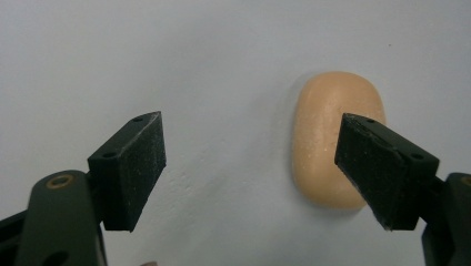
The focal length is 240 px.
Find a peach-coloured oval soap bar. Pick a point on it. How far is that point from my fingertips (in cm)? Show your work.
Where the fingertips would meet: at (246, 122), depth ≈ 10.8 cm
Peach-coloured oval soap bar: at (338, 92), depth ≈ 15.5 cm
Forward = object depth - fingertip depth = 15.5 - 10.8 = 4.7 cm
Right of the fingertips ≈ 6.1 cm
Down from the fingertips ≈ -2.2 cm
Straight-line distance = √(forward² + right² + down²) = √(4.7² + 6.1² + (-2.2)²) = 8.0 cm
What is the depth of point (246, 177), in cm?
17.1
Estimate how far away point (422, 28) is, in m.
0.193
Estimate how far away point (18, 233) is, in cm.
6.2
